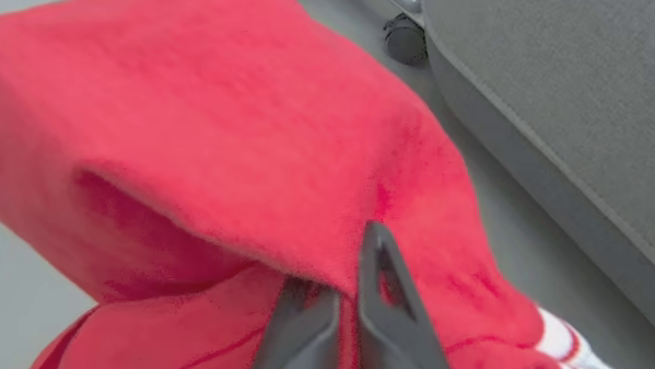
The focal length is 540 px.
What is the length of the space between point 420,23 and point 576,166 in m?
0.29

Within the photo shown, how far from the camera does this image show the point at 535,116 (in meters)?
0.45

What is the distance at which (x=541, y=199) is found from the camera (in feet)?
1.65

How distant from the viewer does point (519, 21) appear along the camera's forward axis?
1.401ft

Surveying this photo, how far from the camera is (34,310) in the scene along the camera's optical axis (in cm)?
43.5

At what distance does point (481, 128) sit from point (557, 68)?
126 mm

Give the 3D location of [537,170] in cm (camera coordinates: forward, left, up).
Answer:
(48.1, -19.1, 1.3)

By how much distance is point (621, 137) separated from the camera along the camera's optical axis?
0.39m

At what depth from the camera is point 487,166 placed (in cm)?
59.2

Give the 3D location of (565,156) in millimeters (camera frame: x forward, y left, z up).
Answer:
(434, -197, 24)

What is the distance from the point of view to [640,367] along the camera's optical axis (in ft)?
1.55

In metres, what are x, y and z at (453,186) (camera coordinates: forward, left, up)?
(0.117, -0.028, 0.000)

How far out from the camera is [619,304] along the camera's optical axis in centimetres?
50.7

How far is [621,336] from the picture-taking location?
1.603 feet
